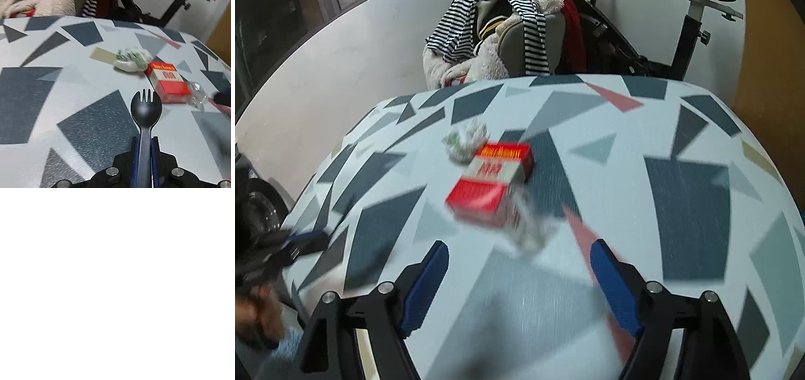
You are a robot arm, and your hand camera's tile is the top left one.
Query: Can you estimate how far the black spork at pixel column 145, row 109 is from pixel column 225, row 18?
Result: Around 0.661 m.
Query: Can you estimate how far the tabletop at pixel column 23, row 88 is from pixel column 91, row 45?
Result: Around 0.181 m.
Query: Can you estimate how far pixel column 69, row 61 is from pixel column 124, row 103?
Result: Around 0.132 m.
Query: Can you estimate how far pixel column 40, row 52 is from pixel column 162, row 156?
Result: Around 0.292 m.
Query: Checking: how far is the black spork at pixel column 145, row 109 from my camera right now?
Result: About 0.147 m.
Query: closer one? pixel column 40, row 52 / pixel column 225, row 18
Result: Pixel column 40, row 52 is closest.
